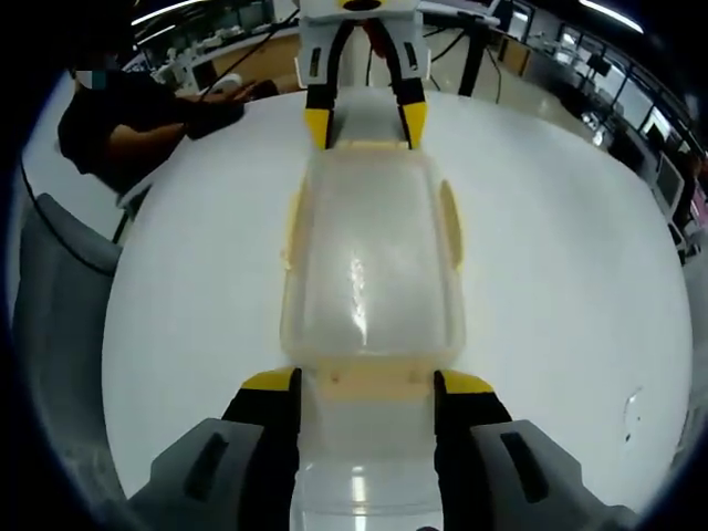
From the camera's point of view, is the point at [485, 156] or the point at [231, 121] farther away?
The point at [231, 121].

What's the z-distance of the point at [350, 143] from the camera? I need it in centimetres.
20.3 centimeters.

The point at [219, 141] — depth? I need it in centimetres.
22.6 centimeters.

Range to the point at [333, 326]? I need it in centimetres.
13.7 centimeters.

What's the distance to the point at [343, 121] from the camera position? I need it in centimetres.
22.5 centimeters.

